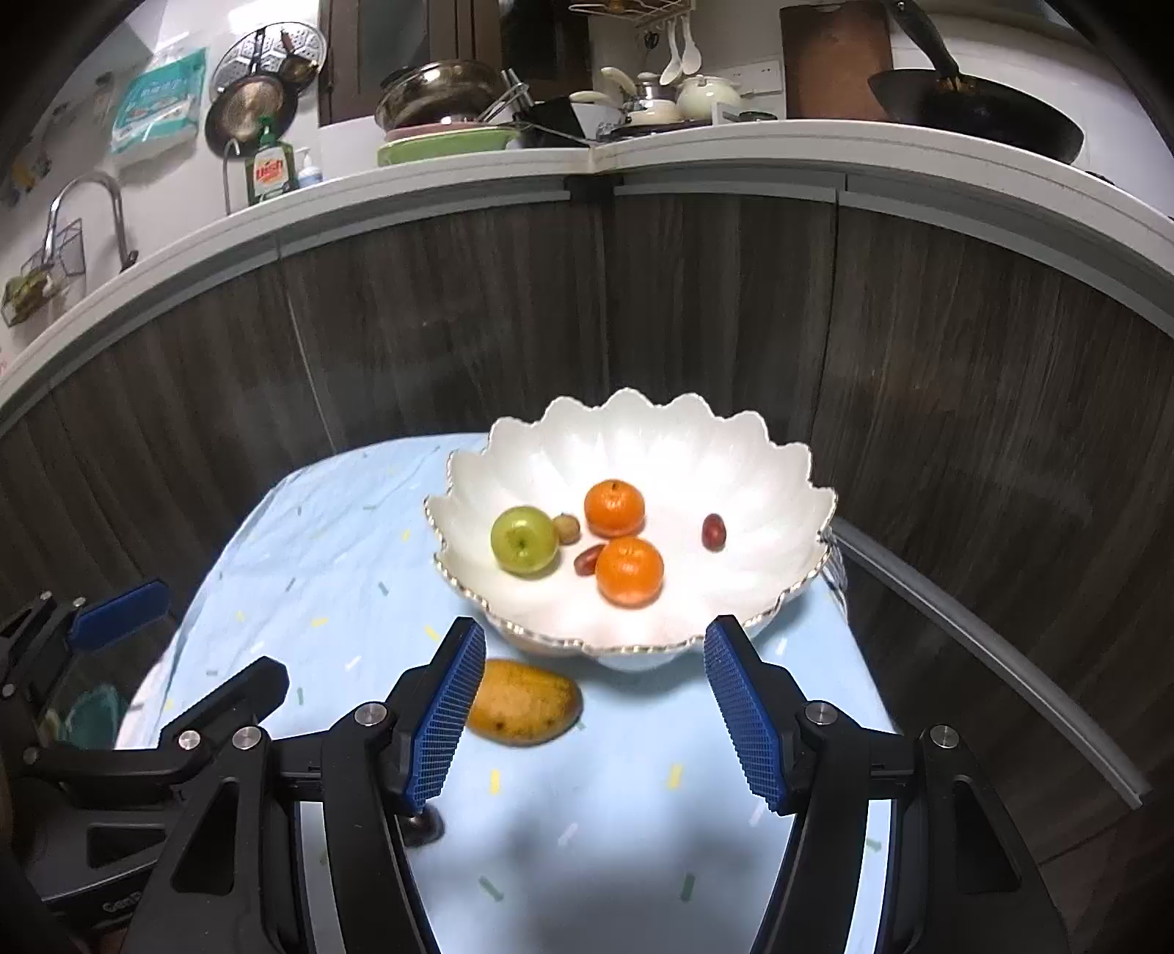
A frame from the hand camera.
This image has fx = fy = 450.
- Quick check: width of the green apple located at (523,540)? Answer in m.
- 0.049 metres.
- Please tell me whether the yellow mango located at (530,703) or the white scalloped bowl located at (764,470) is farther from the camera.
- The white scalloped bowl.
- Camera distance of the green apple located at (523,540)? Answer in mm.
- 306 millimetres.
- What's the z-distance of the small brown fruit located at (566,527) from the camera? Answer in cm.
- 34.1 centimetres.
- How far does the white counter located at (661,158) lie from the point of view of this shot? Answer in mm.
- 402 millimetres.
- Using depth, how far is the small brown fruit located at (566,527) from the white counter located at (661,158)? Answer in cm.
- 42.7 centimetres.
